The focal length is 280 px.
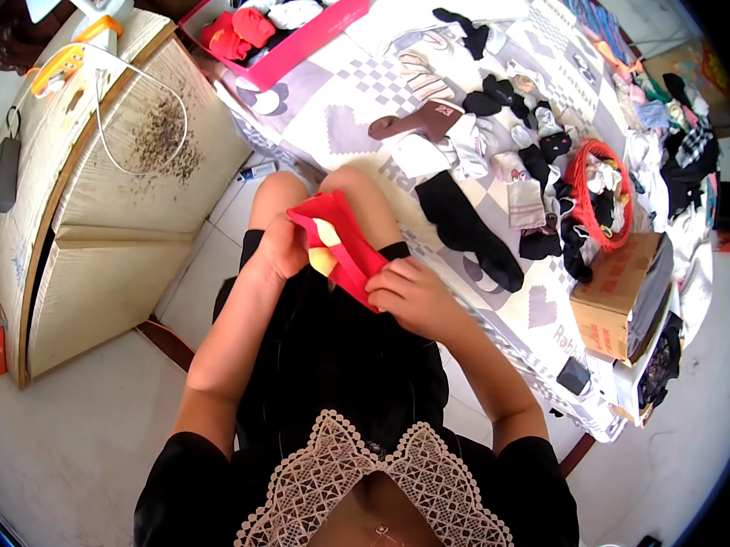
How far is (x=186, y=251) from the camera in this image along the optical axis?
2.584ft

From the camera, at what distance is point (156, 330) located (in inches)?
31.93

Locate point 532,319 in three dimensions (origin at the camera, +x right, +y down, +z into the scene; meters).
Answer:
(0.391, 0.106, 0.565)

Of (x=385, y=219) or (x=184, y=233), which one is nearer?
(x=385, y=219)

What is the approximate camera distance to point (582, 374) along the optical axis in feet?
2.09

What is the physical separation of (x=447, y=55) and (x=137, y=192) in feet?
2.36

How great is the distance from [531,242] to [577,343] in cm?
35.1

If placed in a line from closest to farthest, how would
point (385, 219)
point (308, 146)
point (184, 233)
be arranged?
point (385, 219) < point (308, 146) < point (184, 233)

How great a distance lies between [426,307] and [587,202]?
1.663ft

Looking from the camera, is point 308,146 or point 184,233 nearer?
point 308,146

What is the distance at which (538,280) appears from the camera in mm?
557

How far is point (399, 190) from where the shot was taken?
49.7cm

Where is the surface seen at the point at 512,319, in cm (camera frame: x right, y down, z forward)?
(33.2, 10.3, 56.5)

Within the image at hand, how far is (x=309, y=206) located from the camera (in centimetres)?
36.3

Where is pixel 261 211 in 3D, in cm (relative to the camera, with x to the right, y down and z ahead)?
(-17.4, -10.5, 44.8)

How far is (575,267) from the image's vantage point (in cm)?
56.4

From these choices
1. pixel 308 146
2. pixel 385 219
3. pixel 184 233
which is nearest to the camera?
pixel 385 219

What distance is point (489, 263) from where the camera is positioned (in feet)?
1.72

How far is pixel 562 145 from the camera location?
0.51m

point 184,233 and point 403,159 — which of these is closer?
point 403,159

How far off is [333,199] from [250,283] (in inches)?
6.28

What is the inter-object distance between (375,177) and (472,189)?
19.4 centimetres

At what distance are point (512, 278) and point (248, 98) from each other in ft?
2.09
